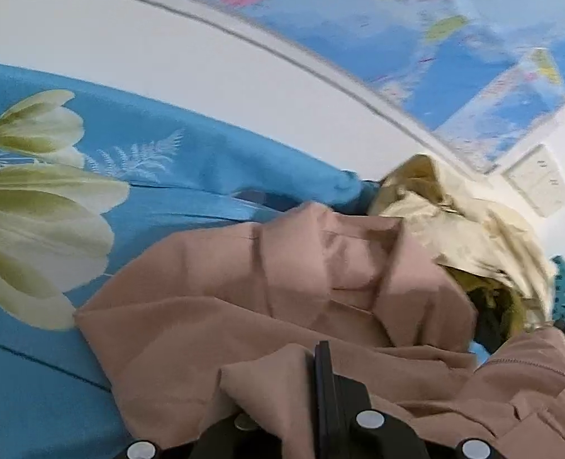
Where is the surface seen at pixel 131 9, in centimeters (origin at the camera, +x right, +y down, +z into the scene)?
(-12.3, -18.1, 21.8)

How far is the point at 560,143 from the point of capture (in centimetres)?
39.2

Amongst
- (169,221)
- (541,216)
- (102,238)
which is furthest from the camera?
(541,216)

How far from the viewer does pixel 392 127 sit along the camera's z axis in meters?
0.366

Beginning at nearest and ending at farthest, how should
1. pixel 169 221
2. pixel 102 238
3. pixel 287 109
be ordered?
1. pixel 102 238
2. pixel 169 221
3. pixel 287 109

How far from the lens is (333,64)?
11.56 inches

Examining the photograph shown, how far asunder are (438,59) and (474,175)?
0.219m

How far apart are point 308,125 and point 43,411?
1.128ft

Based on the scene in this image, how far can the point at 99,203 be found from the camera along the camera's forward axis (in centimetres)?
25.8

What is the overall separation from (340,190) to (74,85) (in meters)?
0.318

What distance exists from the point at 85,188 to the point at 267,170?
0.190 m

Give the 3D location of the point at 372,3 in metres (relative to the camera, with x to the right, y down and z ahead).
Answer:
(0.072, -0.196, 0.242)

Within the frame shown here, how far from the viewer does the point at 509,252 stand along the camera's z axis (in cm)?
42.4

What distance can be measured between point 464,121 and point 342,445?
0.400m

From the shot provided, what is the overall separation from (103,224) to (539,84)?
0.486 meters

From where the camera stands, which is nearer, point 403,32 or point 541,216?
point 403,32

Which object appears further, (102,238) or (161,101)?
(161,101)

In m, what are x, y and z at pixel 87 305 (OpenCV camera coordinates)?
(-0.133, 0.047, 0.203)

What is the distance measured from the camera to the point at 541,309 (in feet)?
1.434

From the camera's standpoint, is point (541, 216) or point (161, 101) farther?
point (541, 216)

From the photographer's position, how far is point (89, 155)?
0.979 feet

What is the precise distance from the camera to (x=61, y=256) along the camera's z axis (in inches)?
8.47

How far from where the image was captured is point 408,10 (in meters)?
0.247
